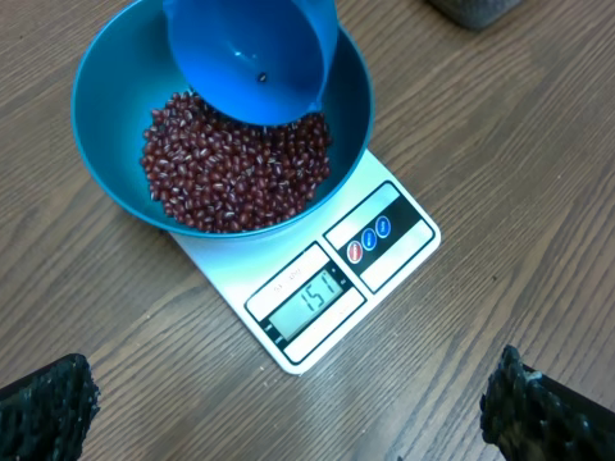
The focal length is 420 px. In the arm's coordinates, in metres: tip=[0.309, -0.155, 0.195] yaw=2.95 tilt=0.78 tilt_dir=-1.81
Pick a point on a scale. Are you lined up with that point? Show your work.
Scale: at (303, 277)
Where the gripper would land if it went straight down: (281, 372)
Offset right in the image ≈ 0.013 m
Offset up in the image ≈ 0.063 m
Image right, in the arm's axes = (cos(yaw), sin(yaw)) = (cos(2.95), sin(2.95)) = (-0.982, 0.190)
Image up, in the arm's axes = (-sin(yaw), cos(yaw)) = (-0.190, -0.982)
Move = offset right * image right + offset up * image up = 0.013 * (-0.982, 0.190) + 0.063 * (-0.190, -0.982) = (-0.025, -0.059) m
Goal = tip + move = (0.309, -0.155) + (-0.025, -0.059) = (0.284, -0.214) m
Distance to move = sqrt((-0.025)^2 + (-0.059)^2) = 0.064 m
Lined up (within 0.02 m)? 0.064 >= 0.02, so no
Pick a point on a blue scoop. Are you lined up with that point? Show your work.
Blue scoop: at (251, 45)
Where the gripper would land if it went straight down: (281, 372)
Offset right in the image ≈ -0.022 m
Offset up in the image ≈ 0.172 m
Image right, in the arm's axes = (cos(yaw), sin(yaw)) = (cos(2.95), sin(2.95)) = (-0.982, 0.190)
Image up, in the arm's axes = (-sin(yaw), cos(yaw)) = (-0.190, -0.982)
Move = offset right * image right + offset up * image up = -0.022 * (-0.982, 0.190) + 0.172 * (-0.190, -0.982) = (-0.011, -0.173) m
Goal = tip + move = (0.309, -0.155) + (-0.011, -0.173) = (0.298, -0.328) m
Distance to move = sqrt((-0.011)^2 + (-0.173)^2) = 0.173 m
Lined up (within 0.02 m)? 0.173 >= 0.02, so no
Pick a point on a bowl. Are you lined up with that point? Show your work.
Bowl: at (130, 76)
Where the gripper would land if it went straight down: (281, 372)
Offset right in the image ≈ -0.103 m
Offset up in the image ≈ 0.180 m
Image right, in the arm's axes = (cos(yaw), sin(yaw)) = (cos(2.95), sin(2.95)) = (-0.982, 0.190)
Image up, in the arm's axes = (-sin(yaw), cos(yaw)) = (-0.190, -0.982)
Move = offset right * image right + offset up * image up = -0.103 * (-0.982, 0.190) + 0.180 * (-0.190, -0.982) = (0.067, -0.196) m
Goal = tip + move = (0.309, -0.155) + (0.067, -0.196) = (0.376, -0.351) m
Distance to move = sqrt(0.067^2 + (-0.196)^2) = 0.207 m
Lined up (within 0.02 m)? 0.207 >= 0.02, so no
